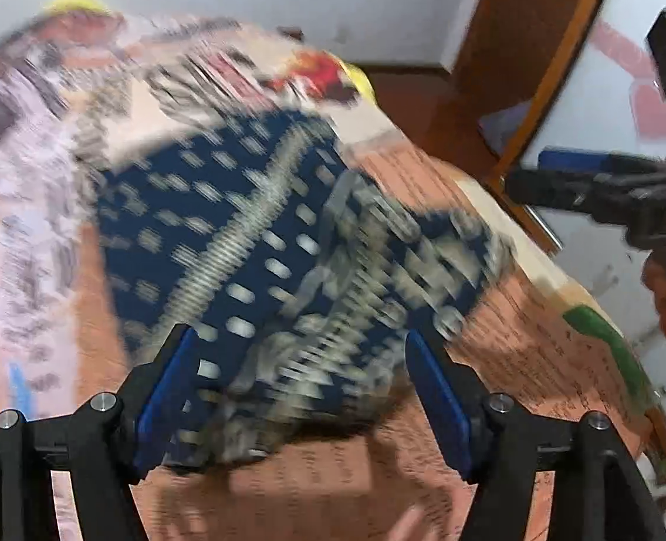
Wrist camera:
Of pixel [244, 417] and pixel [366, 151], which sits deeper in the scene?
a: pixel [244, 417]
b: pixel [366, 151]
b
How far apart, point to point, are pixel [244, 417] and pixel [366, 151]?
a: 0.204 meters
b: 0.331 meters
b
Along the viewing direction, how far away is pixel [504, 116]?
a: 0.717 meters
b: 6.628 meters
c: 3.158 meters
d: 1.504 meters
d
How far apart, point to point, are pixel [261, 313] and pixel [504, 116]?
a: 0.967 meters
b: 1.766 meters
b
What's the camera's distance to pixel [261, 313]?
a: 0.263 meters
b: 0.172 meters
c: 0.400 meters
b
